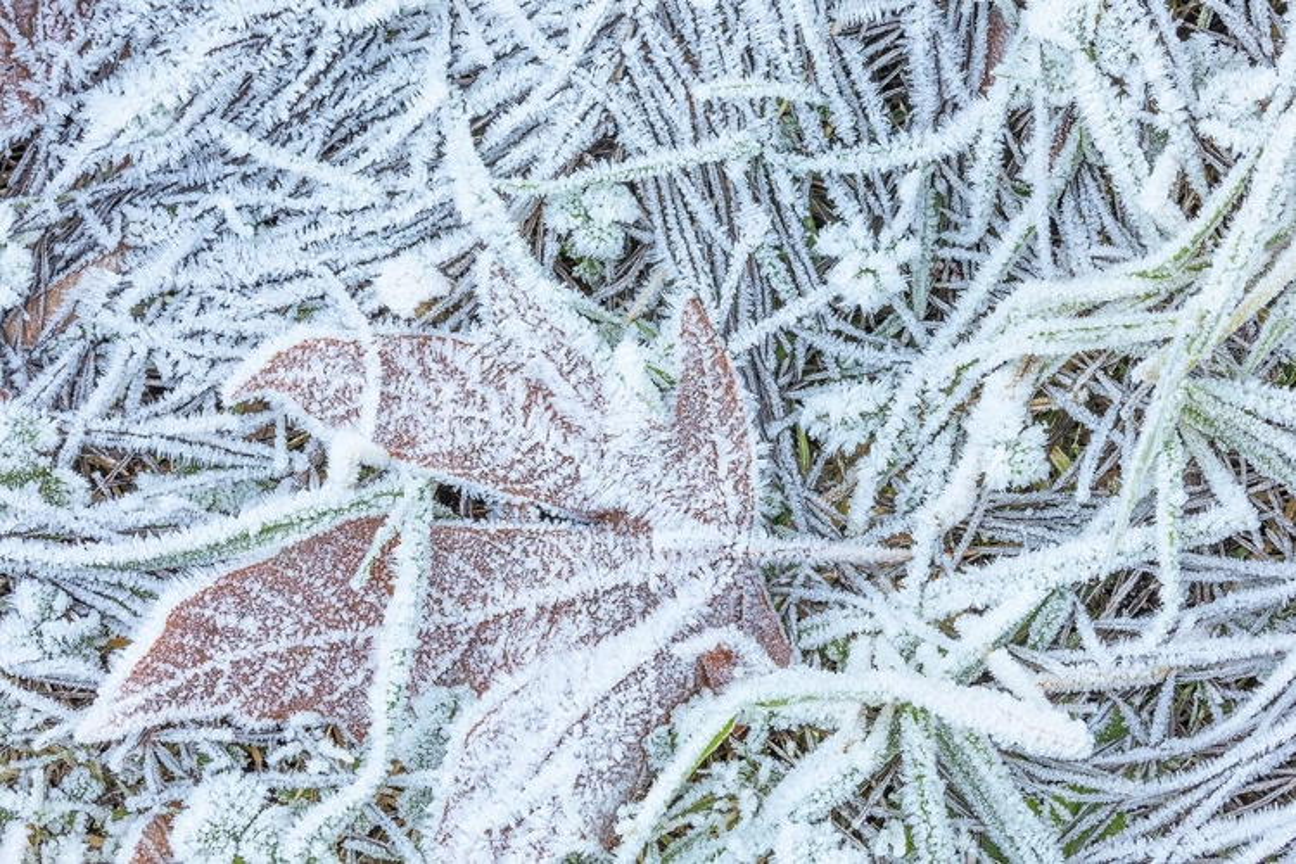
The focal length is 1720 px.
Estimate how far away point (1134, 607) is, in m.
0.23
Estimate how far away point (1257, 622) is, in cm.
23.4
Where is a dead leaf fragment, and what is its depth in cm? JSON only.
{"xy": [496, 584], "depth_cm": 23.1}
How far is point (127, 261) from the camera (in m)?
0.24
